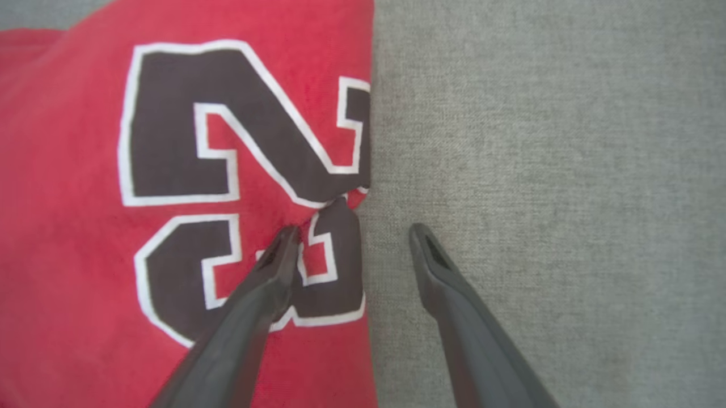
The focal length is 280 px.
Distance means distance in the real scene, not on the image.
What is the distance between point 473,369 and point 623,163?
9.4 cm

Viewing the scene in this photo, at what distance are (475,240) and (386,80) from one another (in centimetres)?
7.1

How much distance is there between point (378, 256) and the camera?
0.343ft

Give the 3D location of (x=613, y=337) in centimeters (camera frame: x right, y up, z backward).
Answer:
(8.8, -4.0, -9.3)

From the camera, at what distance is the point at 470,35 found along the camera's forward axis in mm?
106

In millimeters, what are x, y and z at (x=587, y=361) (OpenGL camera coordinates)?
(79, -48, -94)

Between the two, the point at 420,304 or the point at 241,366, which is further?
the point at 420,304

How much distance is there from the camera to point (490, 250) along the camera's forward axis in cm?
10.0

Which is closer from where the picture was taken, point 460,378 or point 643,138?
point 460,378

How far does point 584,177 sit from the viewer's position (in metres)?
0.097

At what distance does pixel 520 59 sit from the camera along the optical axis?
0.338 ft

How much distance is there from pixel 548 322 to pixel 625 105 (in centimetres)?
8.4

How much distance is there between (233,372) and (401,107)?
10.1 cm

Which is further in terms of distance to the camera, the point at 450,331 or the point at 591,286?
the point at 591,286

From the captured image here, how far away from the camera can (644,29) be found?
0.099m

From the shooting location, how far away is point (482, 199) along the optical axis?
0.332 feet

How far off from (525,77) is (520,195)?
0.147ft

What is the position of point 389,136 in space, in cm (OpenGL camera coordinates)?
(1.0, 3.4, -10.7)

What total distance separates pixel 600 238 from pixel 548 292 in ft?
0.087

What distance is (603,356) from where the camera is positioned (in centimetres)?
9.4

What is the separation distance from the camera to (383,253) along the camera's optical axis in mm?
104
